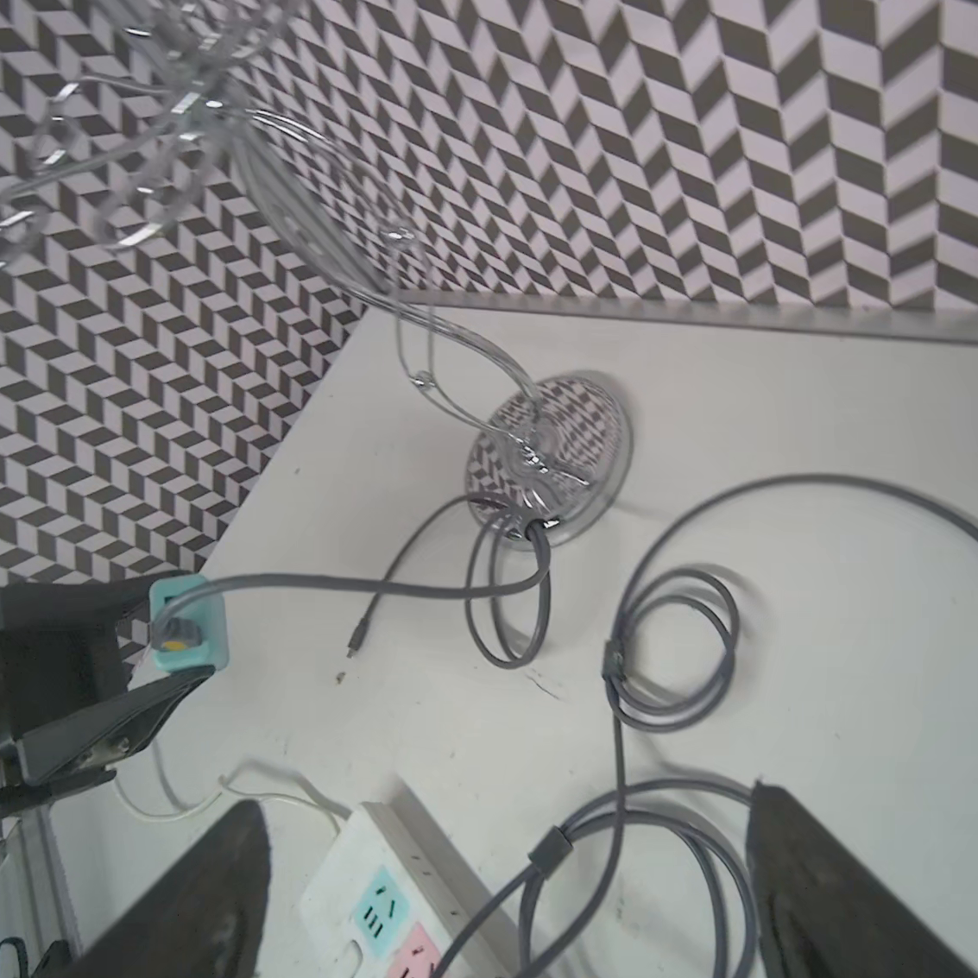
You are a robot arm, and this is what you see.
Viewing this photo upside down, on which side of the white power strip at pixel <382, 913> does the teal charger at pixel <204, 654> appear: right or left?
right
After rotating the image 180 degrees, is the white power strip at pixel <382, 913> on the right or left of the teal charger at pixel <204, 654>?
left
